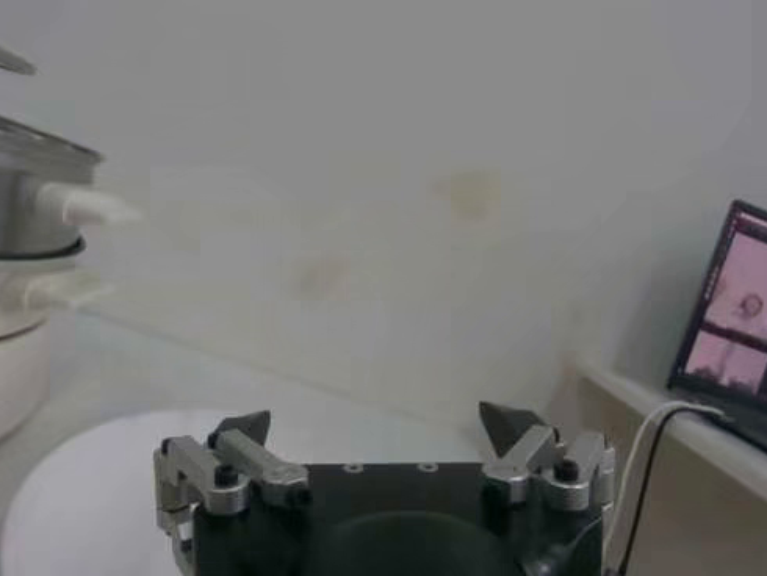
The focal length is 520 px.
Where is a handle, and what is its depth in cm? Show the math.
Location: (80, 207)
Opposite edges: (34, 199), (140, 215)
Size in pixels = sqrt((140 - 34)^2 + (215 - 199)^2) = 107 px
Physical size: about 6.9 cm
Distance = focal length * physical size / size in pixels = 520 * 6.9 / 107 = 33.5 cm
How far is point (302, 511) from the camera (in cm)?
14.5
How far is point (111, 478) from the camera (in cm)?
36.3
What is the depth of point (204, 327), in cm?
68.9
